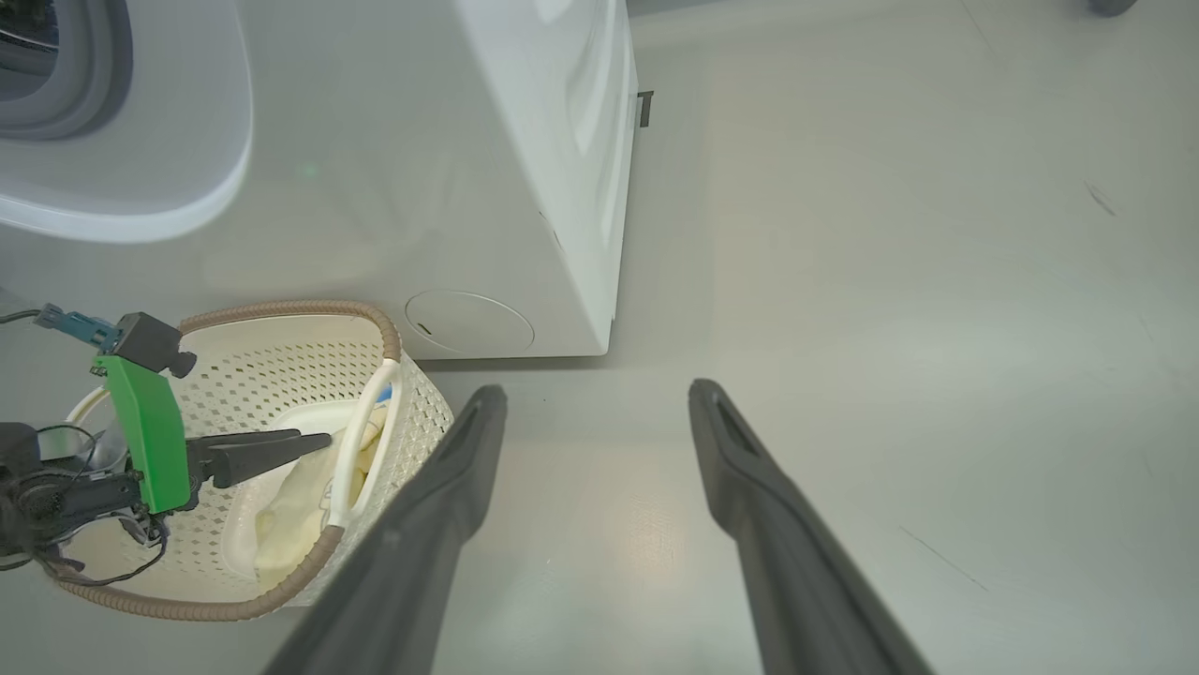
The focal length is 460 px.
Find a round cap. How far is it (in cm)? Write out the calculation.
Location: (468, 322)
Edge pixels: (408, 303), (529, 345)
Size in the image = sqrt((529 - 408)**2 + (345 - 303)**2) = 128 px
Actual size ~ 10.4 cm
Depth = focal length * actual size / size in the image = 460 * 10.4 / 128 = 37.4 cm
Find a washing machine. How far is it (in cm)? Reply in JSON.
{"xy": [487, 168], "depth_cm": 23.9}
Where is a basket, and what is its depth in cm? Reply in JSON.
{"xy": [280, 310], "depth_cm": 38.3}
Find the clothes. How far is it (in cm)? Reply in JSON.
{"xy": [291, 511], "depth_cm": 30.7}
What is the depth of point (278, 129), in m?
0.23
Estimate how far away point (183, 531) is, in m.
0.40
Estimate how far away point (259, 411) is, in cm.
47.8
